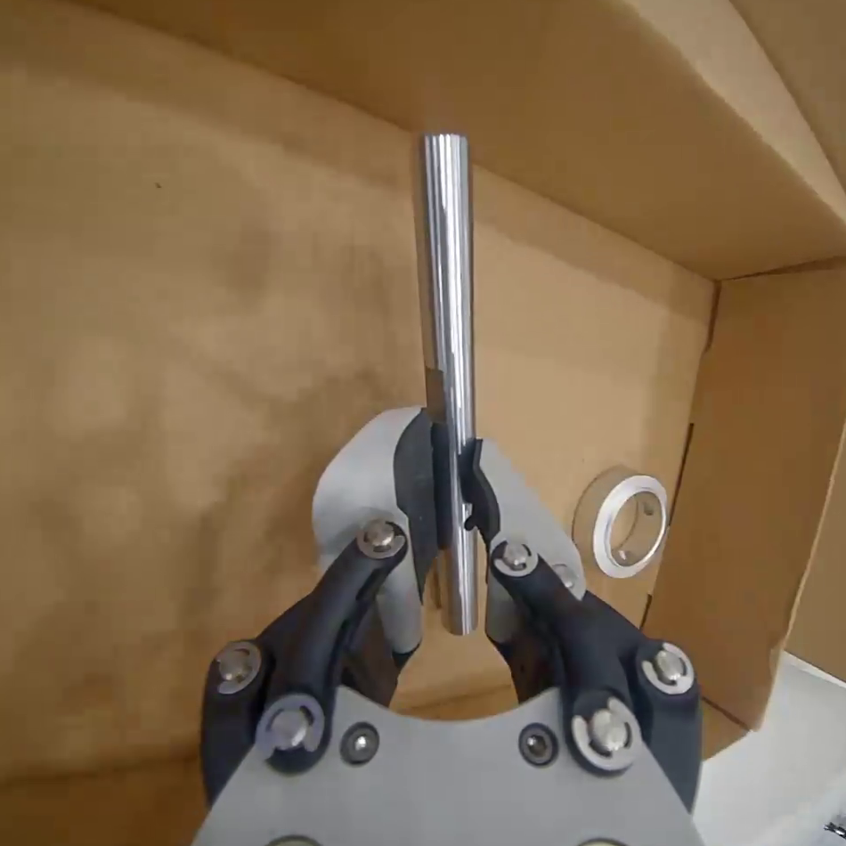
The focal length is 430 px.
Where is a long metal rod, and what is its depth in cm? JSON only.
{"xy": [445, 168], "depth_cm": 9.7}
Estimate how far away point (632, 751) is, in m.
0.055
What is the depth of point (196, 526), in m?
0.131
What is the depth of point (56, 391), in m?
0.109
